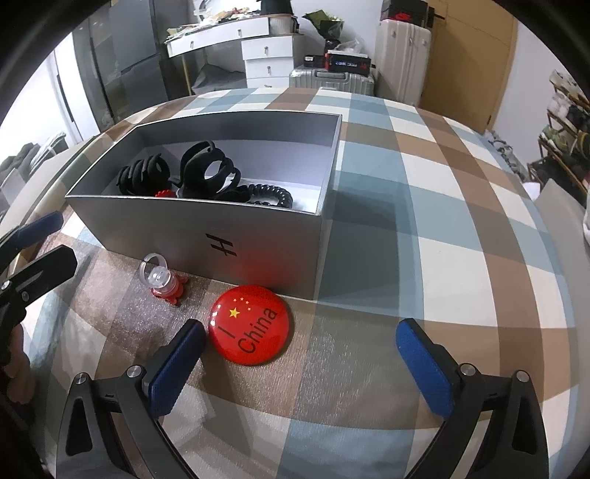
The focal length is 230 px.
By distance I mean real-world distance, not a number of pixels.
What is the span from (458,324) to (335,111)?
31.8 cm

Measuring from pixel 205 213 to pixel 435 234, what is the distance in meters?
0.156

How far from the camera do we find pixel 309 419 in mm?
88

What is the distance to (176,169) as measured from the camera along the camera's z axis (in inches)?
7.05

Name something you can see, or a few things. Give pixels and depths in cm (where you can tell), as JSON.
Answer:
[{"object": "black coil hair tie", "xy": [271, 195]}, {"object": "checked cloth", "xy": [460, 206], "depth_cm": 17.3}, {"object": "grey box", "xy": [257, 235], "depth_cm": 8.8}, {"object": "clear ring", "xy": [162, 282]}, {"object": "round red badge", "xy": [250, 324], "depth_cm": 10.8}]

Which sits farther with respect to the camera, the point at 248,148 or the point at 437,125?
the point at 437,125

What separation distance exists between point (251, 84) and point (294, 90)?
1.283 meters

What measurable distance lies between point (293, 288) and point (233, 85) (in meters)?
1.855

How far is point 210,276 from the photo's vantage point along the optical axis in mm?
128

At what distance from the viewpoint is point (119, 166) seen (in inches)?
5.47

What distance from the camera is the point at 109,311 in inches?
4.48

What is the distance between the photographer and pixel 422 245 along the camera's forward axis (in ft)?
0.479

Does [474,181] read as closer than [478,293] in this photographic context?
No

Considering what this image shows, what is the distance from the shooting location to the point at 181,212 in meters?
0.084

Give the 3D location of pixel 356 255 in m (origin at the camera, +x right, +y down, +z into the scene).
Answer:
(0.035, 0.000, 0.141)

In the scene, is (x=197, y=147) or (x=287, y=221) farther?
(x=197, y=147)

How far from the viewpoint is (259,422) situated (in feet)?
0.284

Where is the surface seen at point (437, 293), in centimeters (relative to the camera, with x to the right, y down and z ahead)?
(8.6, 2.4, 12.5)
